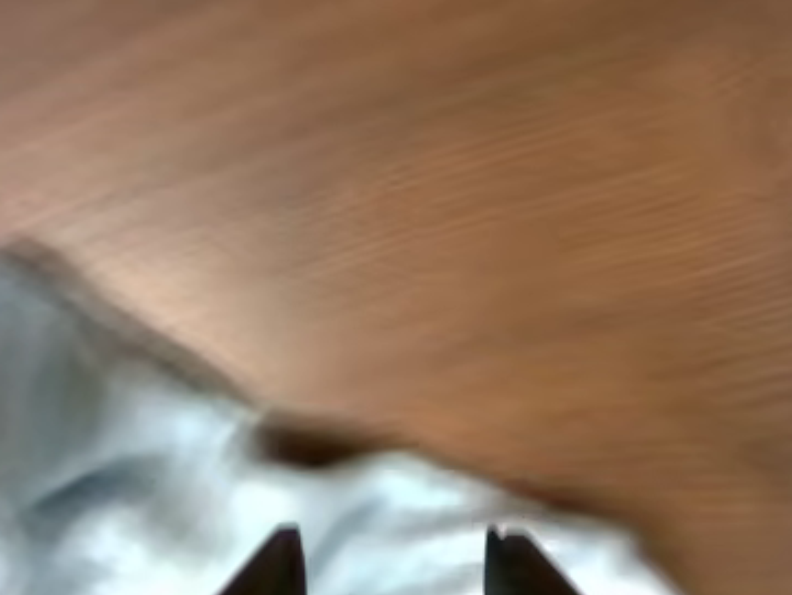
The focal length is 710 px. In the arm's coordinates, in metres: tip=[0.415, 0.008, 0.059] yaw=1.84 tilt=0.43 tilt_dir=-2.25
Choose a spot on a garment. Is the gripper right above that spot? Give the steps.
Garment: at (47, 455)
Going straight down, the gripper lands at: (493, 432)
Offset right in the picture: about -0.126 m
Offset up in the picture: about -0.017 m
Picture right, in the arm's axes = (cos(yaw), sin(yaw)) = (cos(1.84), sin(1.84)) = (-0.266, 0.964)
Picture up, in the arm's axes = (-sin(yaw), cos(yaw)) = (-0.964, -0.266)
Move = offset right * picture right + offset up * picture up = -0.126 * (-0.266, 0.964) + (-0.017) * (-0.964, -0.266) = (0.050, -0.117) m
New position = tip + move = (0.415, 0.008) + (0.050, -0.117) = (0.465, -0.109) m
Distance to move = sqrt(0.050^2 + (-0.117)^2) = 0.127 m
Lined up (within 0.02 m)? 0.127 >= 0.02, so no
